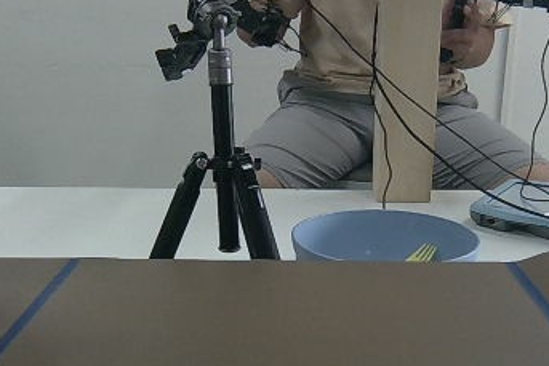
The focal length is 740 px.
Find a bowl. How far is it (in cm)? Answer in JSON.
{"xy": [352, 235], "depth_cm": 85.0}
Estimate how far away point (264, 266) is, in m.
0.67
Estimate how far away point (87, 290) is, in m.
0.61
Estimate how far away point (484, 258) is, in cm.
100.6
